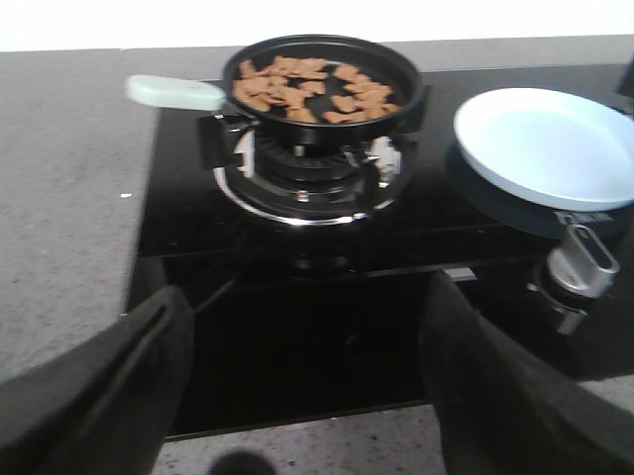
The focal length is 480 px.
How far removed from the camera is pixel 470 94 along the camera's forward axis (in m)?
0.569

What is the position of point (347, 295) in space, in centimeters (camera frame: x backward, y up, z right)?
(-34.2, -5.6, 2.1)

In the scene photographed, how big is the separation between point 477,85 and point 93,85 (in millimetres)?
449

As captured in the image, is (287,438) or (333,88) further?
(333,88)

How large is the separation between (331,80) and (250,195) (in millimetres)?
133

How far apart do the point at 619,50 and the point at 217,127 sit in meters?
0.601

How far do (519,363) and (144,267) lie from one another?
31.8 centimetres

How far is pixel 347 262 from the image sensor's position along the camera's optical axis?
364mm

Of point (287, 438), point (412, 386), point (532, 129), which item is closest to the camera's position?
point (287, 438)

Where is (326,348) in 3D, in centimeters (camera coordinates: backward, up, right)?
(-31.0, -8.5, 0.5)

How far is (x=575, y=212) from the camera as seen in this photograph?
0.414m

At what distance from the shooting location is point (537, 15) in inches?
27.47

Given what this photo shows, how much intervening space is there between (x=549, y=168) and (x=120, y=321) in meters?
0.447

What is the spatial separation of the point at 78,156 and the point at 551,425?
47.3 centimetres

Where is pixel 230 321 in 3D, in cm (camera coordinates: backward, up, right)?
(-32.4, -7.0, -5.8)

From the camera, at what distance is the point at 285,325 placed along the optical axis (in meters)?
0.322

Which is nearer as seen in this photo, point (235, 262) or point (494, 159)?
point (235, 262)

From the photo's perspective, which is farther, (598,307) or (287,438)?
(598,307)

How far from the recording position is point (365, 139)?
359 mm

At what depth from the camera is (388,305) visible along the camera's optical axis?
33.7 centimetres

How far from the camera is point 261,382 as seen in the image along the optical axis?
0.958 feet

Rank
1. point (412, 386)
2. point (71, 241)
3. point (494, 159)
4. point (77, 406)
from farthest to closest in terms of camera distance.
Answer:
point (494, 159)
point (71, 241)
point (412, 386)
point (77, 406)

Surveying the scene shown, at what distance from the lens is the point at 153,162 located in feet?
1.481
